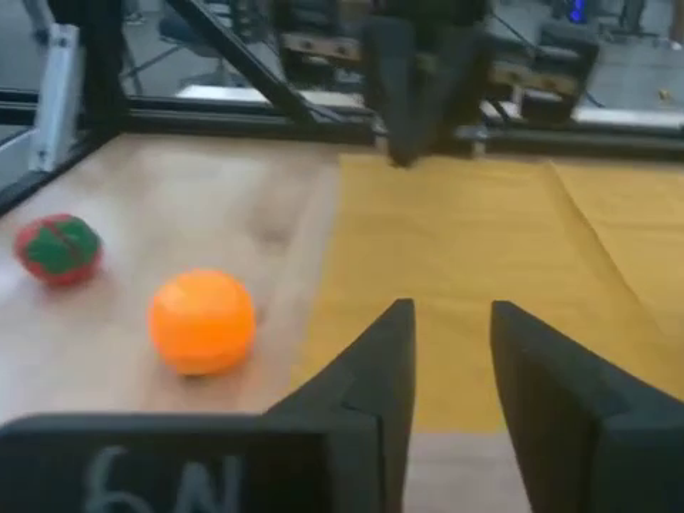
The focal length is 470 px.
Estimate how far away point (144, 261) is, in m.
0.326
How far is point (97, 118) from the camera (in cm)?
49.3
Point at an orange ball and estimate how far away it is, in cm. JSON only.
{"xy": [200, 311], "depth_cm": 23.2}
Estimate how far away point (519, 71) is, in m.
0.259
